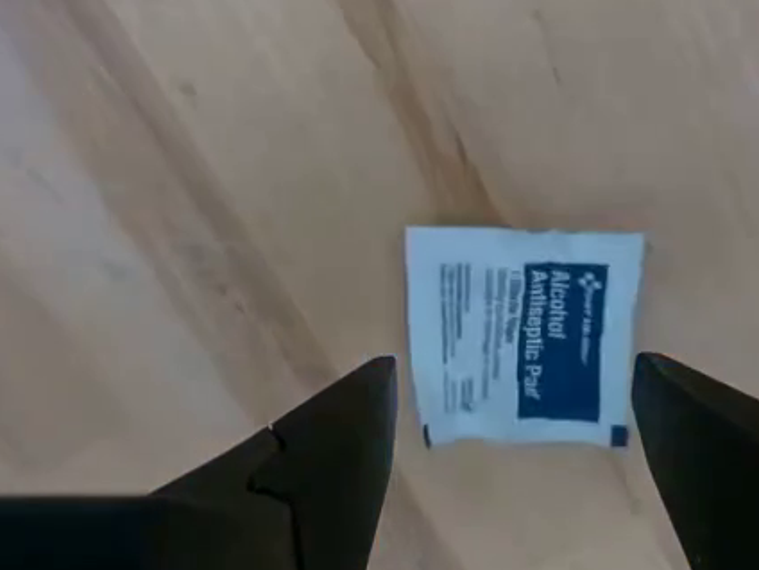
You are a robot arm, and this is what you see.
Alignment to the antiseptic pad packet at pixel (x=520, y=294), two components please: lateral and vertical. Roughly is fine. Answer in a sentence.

0 centimeters to the right and 1 centimeter up should do it.

